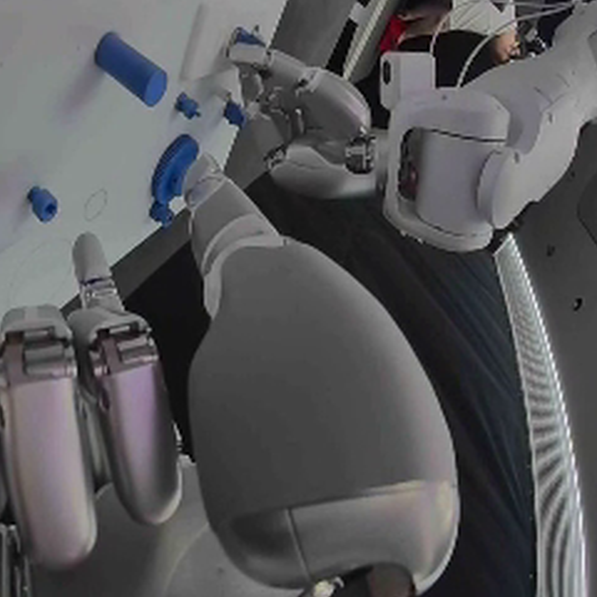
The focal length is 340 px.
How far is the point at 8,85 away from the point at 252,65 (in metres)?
0.210

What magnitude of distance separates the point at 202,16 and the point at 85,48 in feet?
0.363

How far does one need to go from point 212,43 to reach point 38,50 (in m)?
0.161

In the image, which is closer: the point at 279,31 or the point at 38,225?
the point at 38,225

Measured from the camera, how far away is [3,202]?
114mm

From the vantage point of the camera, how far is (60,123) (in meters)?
0.127

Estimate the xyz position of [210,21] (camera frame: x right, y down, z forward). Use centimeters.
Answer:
(-5.5, -16.5, 20.8)

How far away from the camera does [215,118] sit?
1.077ft

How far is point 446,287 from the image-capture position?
1.810 m

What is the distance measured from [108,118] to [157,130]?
0.079 m

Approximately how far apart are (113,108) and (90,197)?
0.221 ft

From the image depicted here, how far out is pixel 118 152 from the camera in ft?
0.633

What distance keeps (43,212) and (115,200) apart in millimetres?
111

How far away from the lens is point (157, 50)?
18.1 cm

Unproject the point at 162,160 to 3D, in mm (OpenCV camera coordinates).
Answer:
(-117, -100, 269)

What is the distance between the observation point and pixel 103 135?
166 mm

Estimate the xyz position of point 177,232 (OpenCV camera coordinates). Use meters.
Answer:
(-0.163, -0.073, 0.433)

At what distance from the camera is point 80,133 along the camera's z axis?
14.5 cm

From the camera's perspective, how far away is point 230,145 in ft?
1.381
